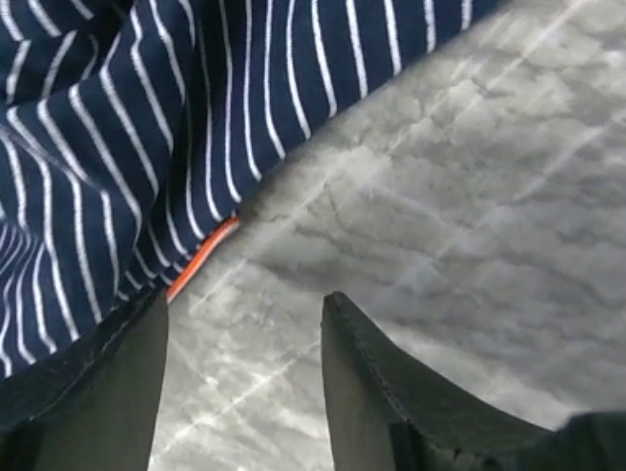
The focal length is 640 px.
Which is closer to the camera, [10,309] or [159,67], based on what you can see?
[159,67]

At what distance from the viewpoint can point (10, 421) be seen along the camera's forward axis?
72 mm

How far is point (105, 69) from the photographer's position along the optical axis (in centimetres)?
11.8

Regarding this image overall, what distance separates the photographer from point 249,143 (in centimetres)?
13.4

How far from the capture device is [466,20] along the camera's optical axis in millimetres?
113

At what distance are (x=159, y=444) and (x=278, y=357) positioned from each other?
74 millimetres

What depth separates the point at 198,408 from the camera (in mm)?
203

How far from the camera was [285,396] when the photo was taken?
185mm

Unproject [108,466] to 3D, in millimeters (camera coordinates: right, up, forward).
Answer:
(-31, -35, 95)

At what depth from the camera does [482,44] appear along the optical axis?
0.12 metres

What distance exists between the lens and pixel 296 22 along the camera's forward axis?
120 millimetres

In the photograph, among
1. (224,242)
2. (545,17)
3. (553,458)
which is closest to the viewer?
(553,458)

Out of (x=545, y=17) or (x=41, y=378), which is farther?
(x=545, y=17)

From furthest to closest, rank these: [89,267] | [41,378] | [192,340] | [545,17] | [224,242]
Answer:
[192,340] > [224,242] > [89,267] > [545,17] > [41,378]

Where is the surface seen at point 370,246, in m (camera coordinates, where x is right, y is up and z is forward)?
(0.013, -0.002, 0.149)

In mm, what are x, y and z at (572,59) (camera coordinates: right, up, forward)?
(45, 30, 114)

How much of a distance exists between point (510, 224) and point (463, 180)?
0.01 metres

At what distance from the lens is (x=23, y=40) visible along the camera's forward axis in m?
0.11

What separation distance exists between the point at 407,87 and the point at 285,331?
0.247ft

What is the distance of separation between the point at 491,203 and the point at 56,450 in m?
0.09

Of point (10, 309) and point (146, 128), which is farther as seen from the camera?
point (10, 309)

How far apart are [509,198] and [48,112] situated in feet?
0.30
